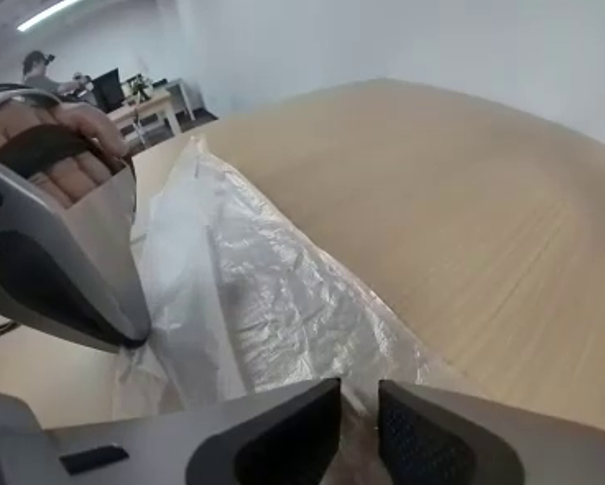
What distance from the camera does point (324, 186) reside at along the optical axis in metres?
0.228

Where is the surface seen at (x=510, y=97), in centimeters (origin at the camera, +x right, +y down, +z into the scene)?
(43.1, -33.0, 37.6)

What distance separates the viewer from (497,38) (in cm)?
33.8

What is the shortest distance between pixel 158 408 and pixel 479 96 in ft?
2.299

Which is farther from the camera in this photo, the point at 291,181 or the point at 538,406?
the point at 291,181

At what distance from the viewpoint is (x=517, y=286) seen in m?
0.112

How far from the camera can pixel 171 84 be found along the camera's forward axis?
3.431 metres

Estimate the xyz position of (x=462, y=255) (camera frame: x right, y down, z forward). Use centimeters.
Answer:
(10.3, 0.8, 13.9)

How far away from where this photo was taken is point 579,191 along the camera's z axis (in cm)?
15.1

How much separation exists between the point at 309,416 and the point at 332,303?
0.066m

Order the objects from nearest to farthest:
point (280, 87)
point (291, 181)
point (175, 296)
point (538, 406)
point (538, 406) → point (175, 296) → point (291, 181) → point (280, 87)

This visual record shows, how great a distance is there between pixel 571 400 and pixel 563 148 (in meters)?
0.347

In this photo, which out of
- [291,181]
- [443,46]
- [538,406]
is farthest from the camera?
[443,46]

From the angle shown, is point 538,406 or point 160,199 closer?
point 538,406

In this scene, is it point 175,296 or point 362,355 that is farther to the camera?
point 175,296

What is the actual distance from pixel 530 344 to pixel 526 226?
0.338 feet

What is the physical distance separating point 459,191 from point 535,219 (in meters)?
0.069

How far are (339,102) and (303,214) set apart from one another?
362mm

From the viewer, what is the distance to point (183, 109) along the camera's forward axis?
3.758 metres

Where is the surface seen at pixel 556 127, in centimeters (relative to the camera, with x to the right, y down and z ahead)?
(41.7, -21.0, 26.3)

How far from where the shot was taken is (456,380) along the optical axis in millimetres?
98

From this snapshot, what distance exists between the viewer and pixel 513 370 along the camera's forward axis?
8.3 cm

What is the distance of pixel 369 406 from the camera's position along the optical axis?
0.100 metres
